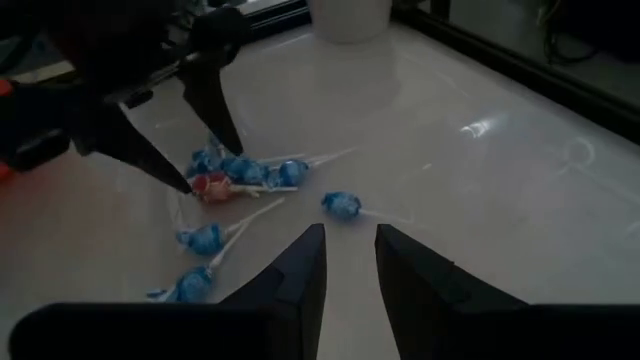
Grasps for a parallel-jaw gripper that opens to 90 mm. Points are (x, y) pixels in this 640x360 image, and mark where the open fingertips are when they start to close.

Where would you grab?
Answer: [[164, 269], [242, 219]]

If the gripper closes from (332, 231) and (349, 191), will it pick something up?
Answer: Yes

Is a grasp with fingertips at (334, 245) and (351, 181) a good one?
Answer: Yes

